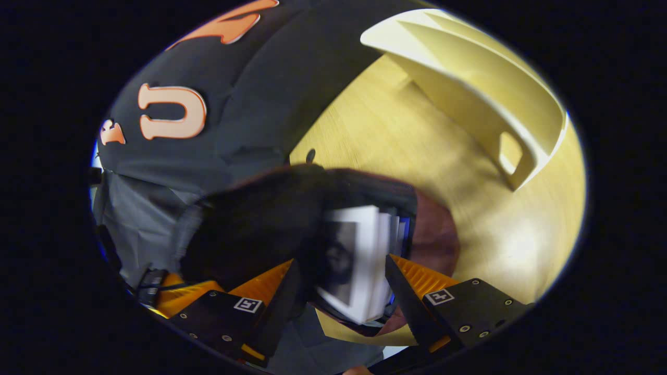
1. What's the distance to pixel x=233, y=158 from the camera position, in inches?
22 inches from the camera.
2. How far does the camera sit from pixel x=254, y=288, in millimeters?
Depth: 87 millimeters.
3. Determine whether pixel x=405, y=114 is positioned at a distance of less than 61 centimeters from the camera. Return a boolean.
True
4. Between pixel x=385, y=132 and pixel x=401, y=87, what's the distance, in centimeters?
About 14 centimeters apart.
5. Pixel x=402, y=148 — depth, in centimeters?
That's 28 centimeters.
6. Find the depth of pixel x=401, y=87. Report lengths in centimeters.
It's 29 centimeters away.
